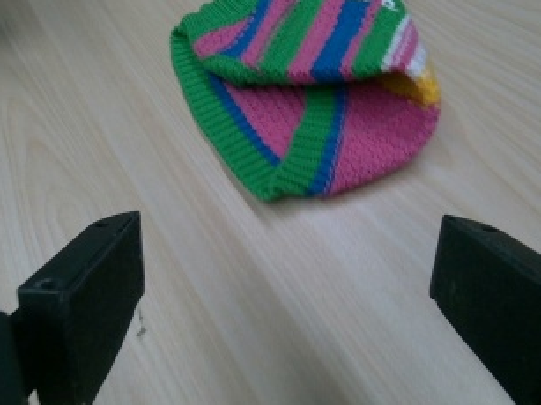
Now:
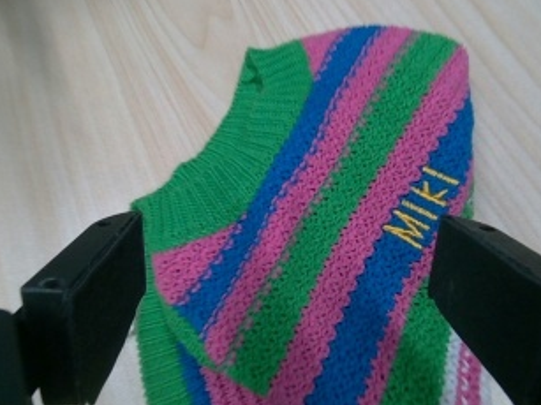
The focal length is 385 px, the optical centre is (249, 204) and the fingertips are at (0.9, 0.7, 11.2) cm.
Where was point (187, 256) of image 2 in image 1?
[219, 34]
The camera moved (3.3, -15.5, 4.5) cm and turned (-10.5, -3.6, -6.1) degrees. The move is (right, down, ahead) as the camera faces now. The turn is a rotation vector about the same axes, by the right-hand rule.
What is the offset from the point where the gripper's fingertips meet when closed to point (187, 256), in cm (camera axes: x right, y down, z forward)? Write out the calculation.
Match in image 1: (219, 34)
Lens distortion: small
Corrected for the turn = (219, 34) rotated by (10.5, 3.6, 6.1) degrees = (266, -60)
Disparity in y = -60 − 256 = -316 px
Pixels from centre = -60 − 204 = -264 px
Depth = (focal length × move down − pixels from centre × move ahead) / disparity = (385 × (-15.5) − (-264) × 4.5) / (-316) = (-5967.5 − (-1188)) / (-316) = -4779.5 / (-316) = 15.1 cm
Right of the camera = (x − centre x) × depth / focal length = (187 − 249) × 15.1 / 385 = -2.4 cm
Down from the camera = (y − centre y) × depth / focal length = (256 − 204) × 15.1 / 385 = 2.0 cm
Offset = (right, down, depth) − fingertips = (-2.4, 2.0, 15.1) − (0.9, 0.7, 11.2) = (-3.3, 1.3, 3.9) cm
Between the fingers? no
